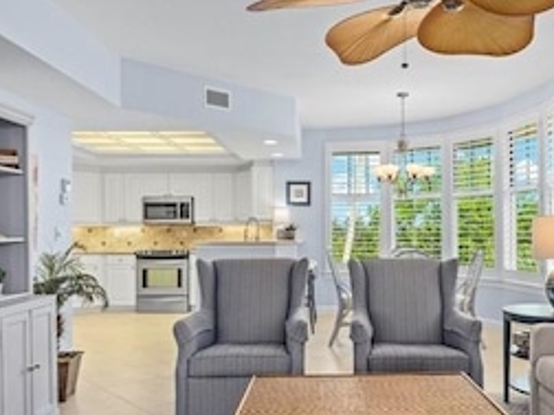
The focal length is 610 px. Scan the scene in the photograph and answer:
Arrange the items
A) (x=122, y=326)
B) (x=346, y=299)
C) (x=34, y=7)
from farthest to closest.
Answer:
(x=122, y=326), (x=346, y=299), (x=34, y=7)

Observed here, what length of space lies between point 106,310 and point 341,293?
4.21m

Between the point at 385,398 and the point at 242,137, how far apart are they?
4418 millimetres

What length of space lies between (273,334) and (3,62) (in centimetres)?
232

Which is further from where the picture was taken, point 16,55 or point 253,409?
point 16,55

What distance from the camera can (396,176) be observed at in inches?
263

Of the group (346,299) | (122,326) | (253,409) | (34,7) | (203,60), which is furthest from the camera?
(122,326)

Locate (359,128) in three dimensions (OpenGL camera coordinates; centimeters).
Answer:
(113, 103, -803)

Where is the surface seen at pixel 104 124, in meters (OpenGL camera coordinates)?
(-1.56, 0.76, -5.86)

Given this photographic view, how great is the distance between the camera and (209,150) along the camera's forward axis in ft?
27.0

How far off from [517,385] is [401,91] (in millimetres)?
3246

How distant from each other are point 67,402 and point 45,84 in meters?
2.18

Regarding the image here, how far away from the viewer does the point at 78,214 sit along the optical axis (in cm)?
930

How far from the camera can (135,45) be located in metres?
4.82

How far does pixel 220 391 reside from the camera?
3589mm

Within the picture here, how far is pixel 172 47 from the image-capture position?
483cm

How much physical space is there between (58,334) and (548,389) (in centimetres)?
317

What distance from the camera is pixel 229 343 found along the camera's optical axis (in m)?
3.87

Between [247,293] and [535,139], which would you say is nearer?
[247,293]

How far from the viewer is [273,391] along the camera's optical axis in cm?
261

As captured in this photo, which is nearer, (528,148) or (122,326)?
(528,148)

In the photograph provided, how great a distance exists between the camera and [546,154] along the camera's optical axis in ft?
18.1

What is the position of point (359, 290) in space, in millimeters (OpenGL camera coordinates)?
(564, -562, -3987)
